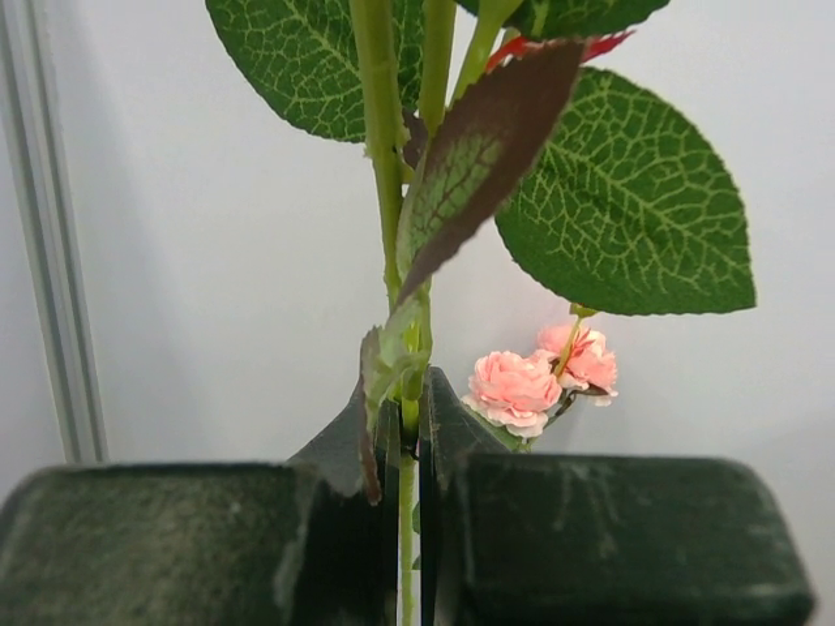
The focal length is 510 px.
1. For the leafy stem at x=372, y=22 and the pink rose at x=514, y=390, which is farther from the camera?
pink rose
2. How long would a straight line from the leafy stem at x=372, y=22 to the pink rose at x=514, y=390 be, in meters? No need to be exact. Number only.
0.31
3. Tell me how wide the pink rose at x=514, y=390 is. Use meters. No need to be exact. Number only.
0.06
